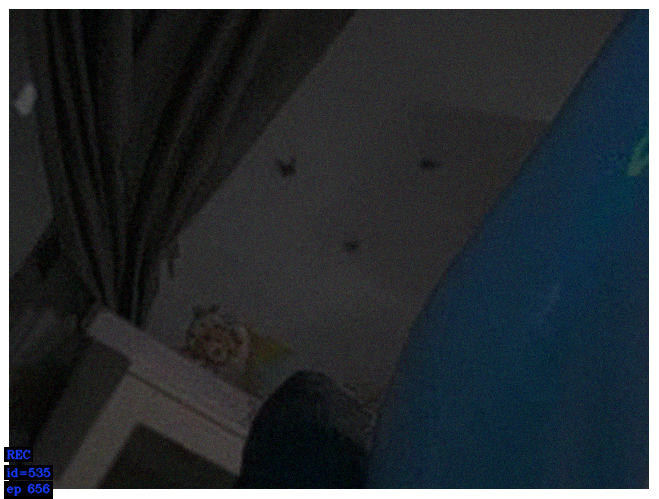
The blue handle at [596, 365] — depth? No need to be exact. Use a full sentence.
Relative to the camera, the blue handle at [596, 365] sits at a depth of 65 mm.

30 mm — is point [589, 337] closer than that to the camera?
no

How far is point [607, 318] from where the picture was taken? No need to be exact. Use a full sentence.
The distance from the camera to point [607, 318] comes out to 65 mm.

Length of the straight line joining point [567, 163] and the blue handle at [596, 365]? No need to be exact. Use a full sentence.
Point [567, 163] and the blue handle at [596, 365] are 15 mm apart.

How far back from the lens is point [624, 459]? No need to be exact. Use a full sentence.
From the viewpoint of this photo, point [624, 459] is 65 mm away.

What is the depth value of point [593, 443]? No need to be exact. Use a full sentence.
The photo places point [593, 443] at a depth of 65 mm.

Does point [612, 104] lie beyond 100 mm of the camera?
no

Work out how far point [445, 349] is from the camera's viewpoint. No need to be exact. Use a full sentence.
Along the camera's viewing axis, point [445, 349] is 69 mm out.

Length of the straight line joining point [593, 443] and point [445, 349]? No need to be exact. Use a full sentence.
The vector from point [593, 443] to point [445, 349] has a length of 13 mm.

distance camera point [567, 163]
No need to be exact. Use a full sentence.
The camera sees point [567, 163] at a depth of 69 mm.

